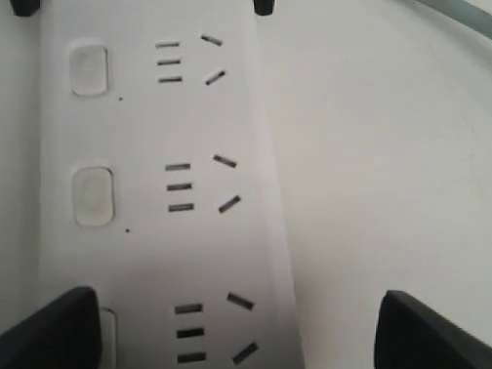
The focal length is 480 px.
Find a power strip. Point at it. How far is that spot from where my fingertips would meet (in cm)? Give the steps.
Where the fingertips would meet: at (238, 348), depth ≈ 12.0 cm
Power strip: at (160, 202), depth ≈ 14.1 cm
Forward = object depth − fingertip depth = 14.1 − 12.0 = 2.1 cm
Right of the fingertips ≈ -2.3 cm
Down from the fingertips ≈ -3.7 cm
Total distance = √(forward² + right² + down²) = √(2.1² + (-2.3)² + (-3.7)²) = 4.8 cm
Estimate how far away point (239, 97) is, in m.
0.153
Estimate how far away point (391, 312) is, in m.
0.106
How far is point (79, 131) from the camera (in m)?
0.149
